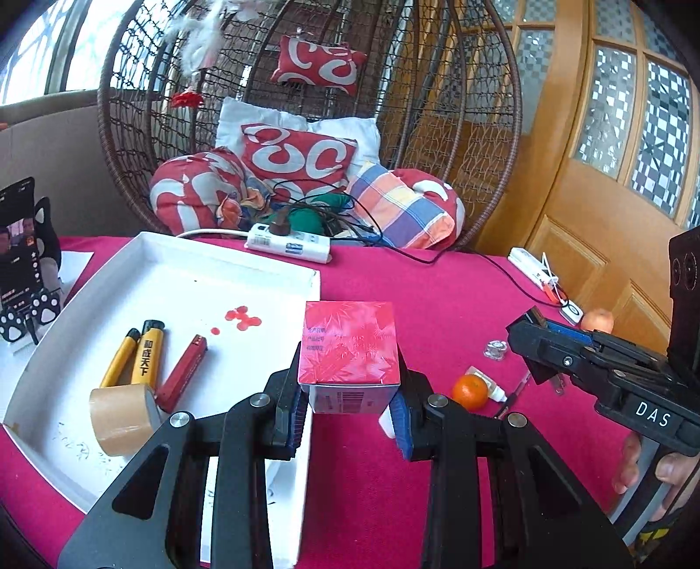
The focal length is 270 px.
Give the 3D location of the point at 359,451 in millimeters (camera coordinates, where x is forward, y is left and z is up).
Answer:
(195, -11, -137)

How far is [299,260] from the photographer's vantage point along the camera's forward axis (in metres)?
0.400

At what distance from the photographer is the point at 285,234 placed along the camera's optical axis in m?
0.392

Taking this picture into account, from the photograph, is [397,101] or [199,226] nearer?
[199,226]

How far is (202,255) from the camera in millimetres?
300

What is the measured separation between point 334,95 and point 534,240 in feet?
2.871

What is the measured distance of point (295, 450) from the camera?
0.227 feet

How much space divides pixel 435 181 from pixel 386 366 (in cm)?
59.8

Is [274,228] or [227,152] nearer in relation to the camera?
[274,228]

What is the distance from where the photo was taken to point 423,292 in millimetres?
416

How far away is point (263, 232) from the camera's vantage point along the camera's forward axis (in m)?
0.383

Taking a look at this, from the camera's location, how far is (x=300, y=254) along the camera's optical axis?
0.390m

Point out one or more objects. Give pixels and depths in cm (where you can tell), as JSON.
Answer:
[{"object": "white tray", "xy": [184, 280], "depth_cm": 28.9}, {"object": "red box", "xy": [349, 350], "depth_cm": 8.4}, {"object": "tape roll", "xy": [118, 414]}, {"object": "red lighter", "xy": [184, 374], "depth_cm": 18.6}]

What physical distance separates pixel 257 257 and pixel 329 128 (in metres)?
0.754

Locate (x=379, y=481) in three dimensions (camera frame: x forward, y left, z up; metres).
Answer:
(0.175, -0.027, -0.157)

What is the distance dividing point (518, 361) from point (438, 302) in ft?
0.519

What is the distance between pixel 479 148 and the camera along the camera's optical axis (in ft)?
2.106

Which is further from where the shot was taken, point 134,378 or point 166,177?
point 166,177
